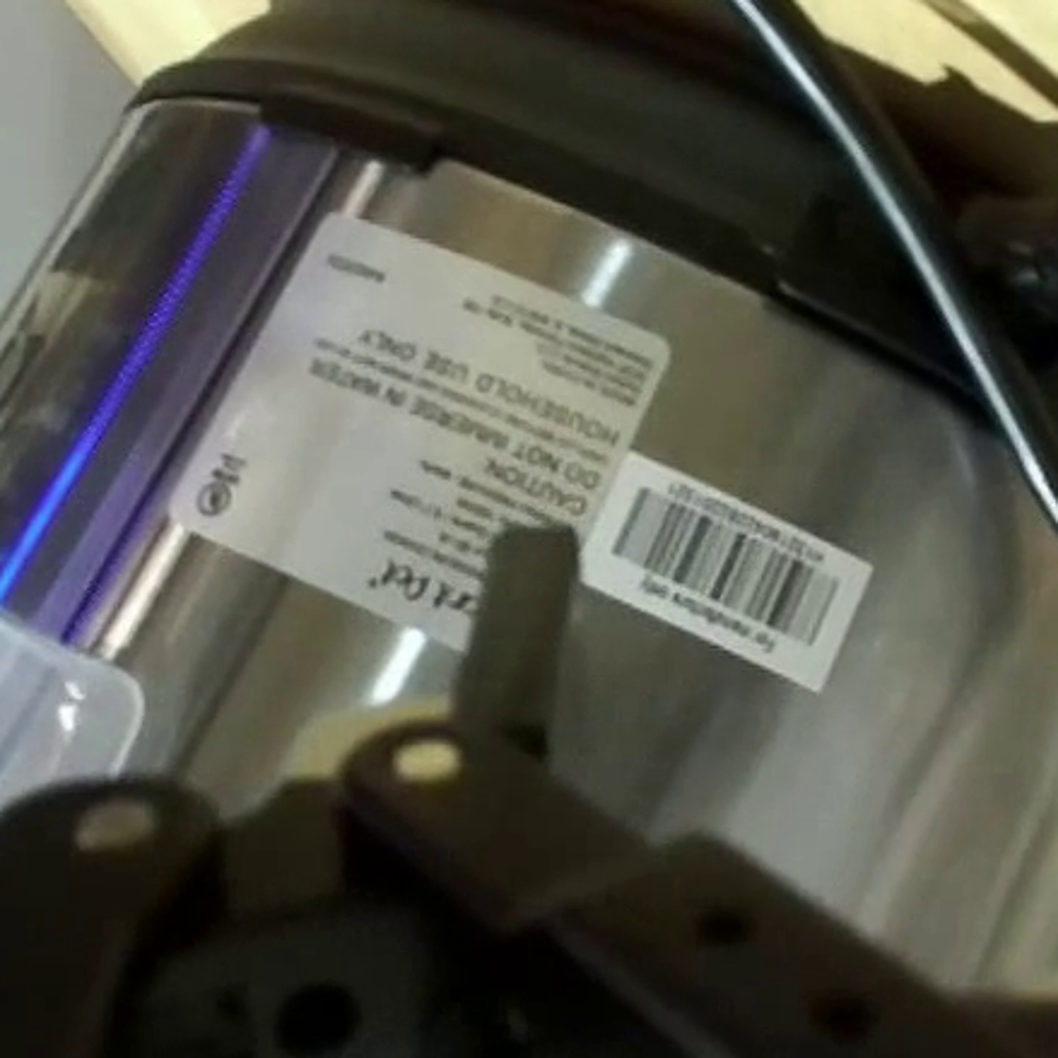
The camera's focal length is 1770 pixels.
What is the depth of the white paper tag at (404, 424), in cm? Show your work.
Actual size ≈ 5.8 cm
Endpoints: (248, 354), (591, 508)
Apparent size = √((591 − 248)² + (508 − 354)²) = 376 px
Depth = focal length × actual size / apparent size = 1770 × 5.8 / 376 = 27.3 cm
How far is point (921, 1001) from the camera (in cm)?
8.7
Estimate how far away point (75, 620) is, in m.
0.26
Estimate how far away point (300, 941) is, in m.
0.11
